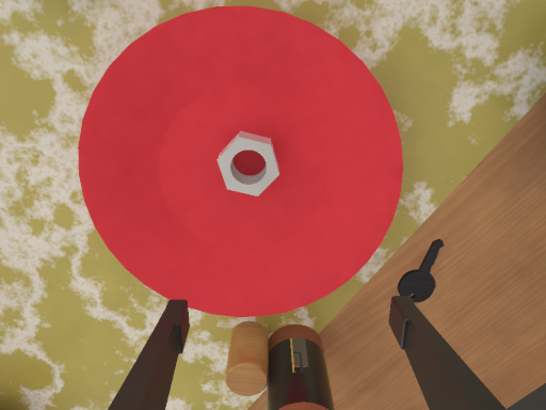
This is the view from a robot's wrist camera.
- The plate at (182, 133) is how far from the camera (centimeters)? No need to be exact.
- 24 centimeters.
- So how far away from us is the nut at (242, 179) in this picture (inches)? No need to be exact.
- 9 inches.
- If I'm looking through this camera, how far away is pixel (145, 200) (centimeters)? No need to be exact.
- 25 centimeters.
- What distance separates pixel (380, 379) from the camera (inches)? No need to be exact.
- 12 inches.
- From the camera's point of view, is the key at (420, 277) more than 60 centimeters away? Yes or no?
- No.
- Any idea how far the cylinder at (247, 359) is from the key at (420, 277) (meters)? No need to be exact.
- 0.13 meters.
